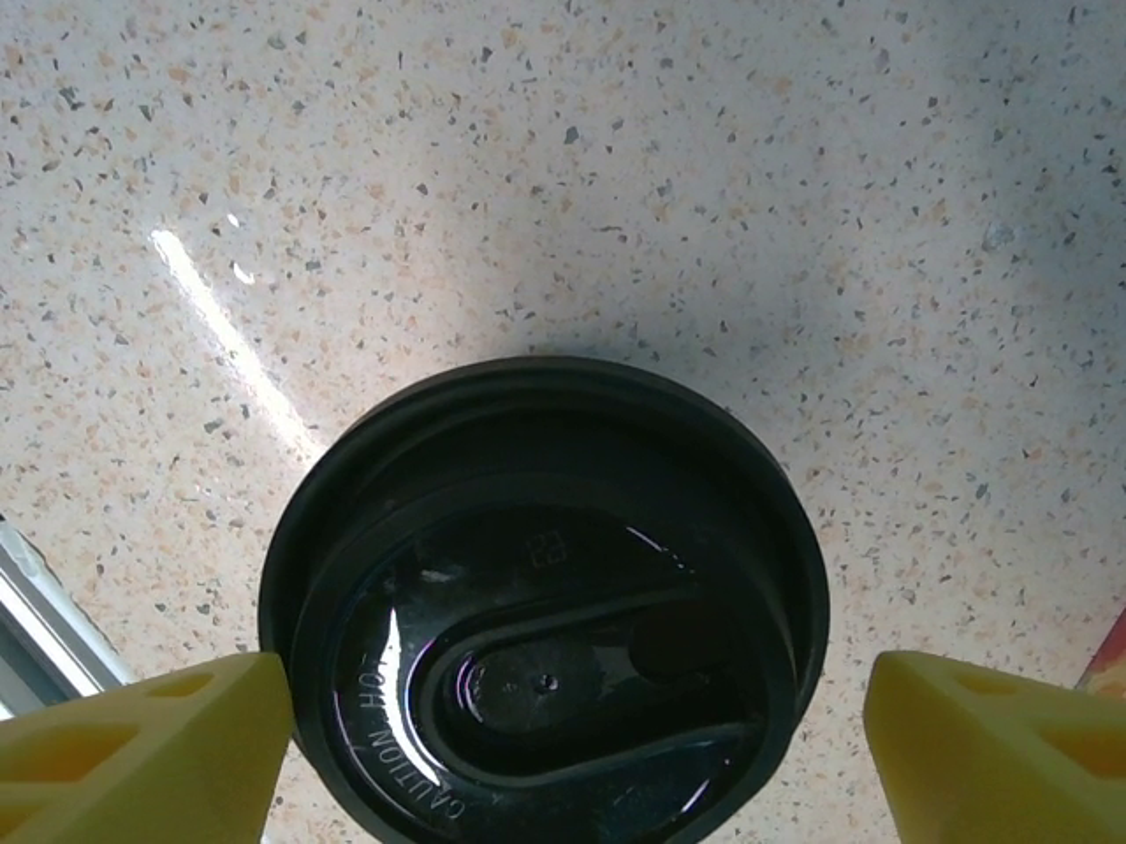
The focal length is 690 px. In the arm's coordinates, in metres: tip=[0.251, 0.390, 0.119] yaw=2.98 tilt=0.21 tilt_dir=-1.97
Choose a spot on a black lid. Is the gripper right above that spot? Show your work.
Black lid: at (546, 611)
Going straight down, the gripper lands at: (574, 668)
Offset right in the picture ≈ -0.004 m
Offset up in the picture ≈ 0.010 m
Picture right, in the arm's axes = (cos(yaw), sin(yaw)) = (cos(2.98), sin(2.98)) = (-0.987, 0.161)
Picture up, in the arm's axes = (-sin(yaw), cos(yaw)) = (-0.161, -0.987)
Move = offset right * picture right + offset up * picture up = -0.004 * (-0.987, 0.161) + 0.010 * (-0.161, -0.987) = (0.002, -0.011) m
New position = tip + move = (0.251, 0.390) + (0.002, -0.011) = (0.253, 0.379) m
Distance to move = sqrt(0.002^2 + (-0.011)^2) = 0.011 m
Lined up (within 0.02 m)? 0.011 < 0.02, so yes
